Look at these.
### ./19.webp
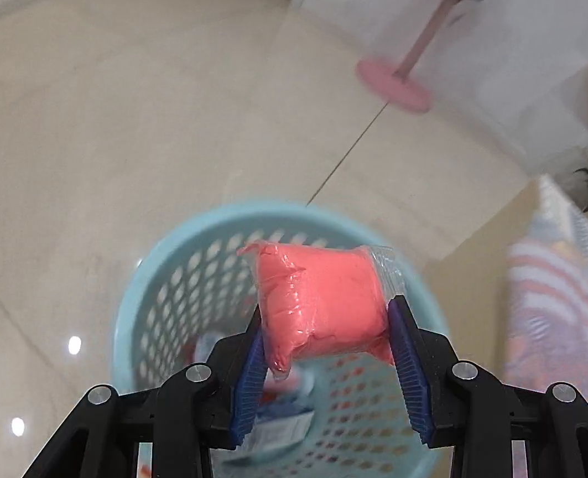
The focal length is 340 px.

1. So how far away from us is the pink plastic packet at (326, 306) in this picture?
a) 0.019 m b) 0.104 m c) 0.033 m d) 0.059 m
b
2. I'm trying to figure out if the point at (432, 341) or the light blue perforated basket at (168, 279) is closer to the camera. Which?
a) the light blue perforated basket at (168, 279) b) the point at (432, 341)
b
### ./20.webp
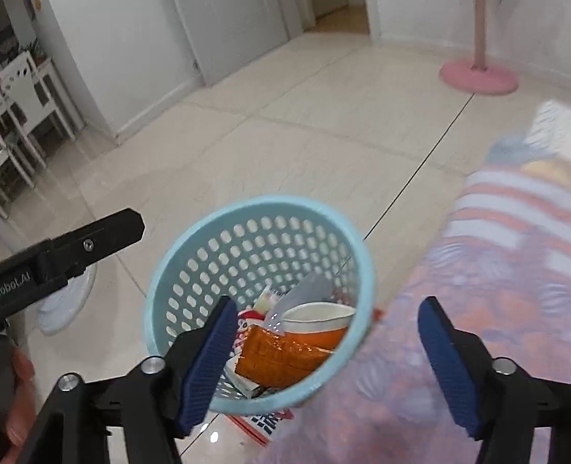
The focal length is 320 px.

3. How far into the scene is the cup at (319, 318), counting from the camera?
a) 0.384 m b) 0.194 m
a
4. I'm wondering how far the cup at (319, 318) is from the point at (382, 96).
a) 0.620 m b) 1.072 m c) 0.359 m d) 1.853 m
b
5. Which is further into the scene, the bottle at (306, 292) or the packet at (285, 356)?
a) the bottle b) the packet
a
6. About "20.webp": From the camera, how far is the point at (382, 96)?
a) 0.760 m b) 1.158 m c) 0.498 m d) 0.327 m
b
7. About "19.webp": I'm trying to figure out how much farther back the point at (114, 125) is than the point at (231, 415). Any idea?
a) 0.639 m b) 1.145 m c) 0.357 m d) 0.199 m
a
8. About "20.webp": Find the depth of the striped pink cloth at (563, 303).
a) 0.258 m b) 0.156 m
b
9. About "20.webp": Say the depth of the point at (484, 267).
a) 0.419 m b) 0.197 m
b
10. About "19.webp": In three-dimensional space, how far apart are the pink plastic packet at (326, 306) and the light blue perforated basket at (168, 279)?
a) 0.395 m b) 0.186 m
b
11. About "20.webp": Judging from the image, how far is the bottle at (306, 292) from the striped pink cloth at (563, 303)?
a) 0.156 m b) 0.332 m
b
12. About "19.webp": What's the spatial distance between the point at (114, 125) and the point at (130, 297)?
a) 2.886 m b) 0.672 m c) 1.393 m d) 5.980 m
b
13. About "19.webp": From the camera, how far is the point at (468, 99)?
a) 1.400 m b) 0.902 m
a
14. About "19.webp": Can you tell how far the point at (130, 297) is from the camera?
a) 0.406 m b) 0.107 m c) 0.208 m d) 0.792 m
c
